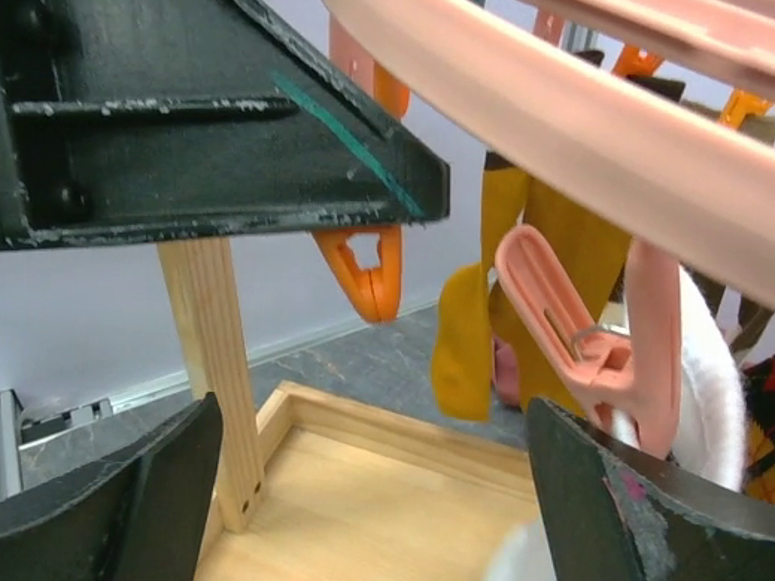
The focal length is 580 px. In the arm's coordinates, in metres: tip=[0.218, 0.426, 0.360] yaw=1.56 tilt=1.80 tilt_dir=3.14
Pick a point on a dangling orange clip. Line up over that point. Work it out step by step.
Dangling orange clip: pixel (373, 289)
Going straight down, the gripper lands at: (374, 416)
Gap right in the picture ≈ -0.001 m
Gap up in the picture ≈ -0.009 m (as if seen from straight overhead; perspective puts the point's pixel above the landing spot)
Picture right, in the arm's axes = (cos(yaw), sin(yaw)) = (cos(1.56), sin(1.56)) = (0.011, 1.000)
Picture up, in the arm's axes = (-sin(yaw), cos(yaw)) = (-1.000, 0.011)
Move = gap right × picture right + gap up × picture up = -0.001 × (0.011, 1.000) + (-0.009) × (-1.000, 0.011) = (0.009, -0.001) m
New position = tip + move = (0.218, 0.426) + (0.009, -0.001) = (0.227, 0.425) m
Distance to move = √(0.009² + (-0.001)²) = 0.009 m
Lined up before moving (within 0.02 m)? 0.009 < 0.02, so yes
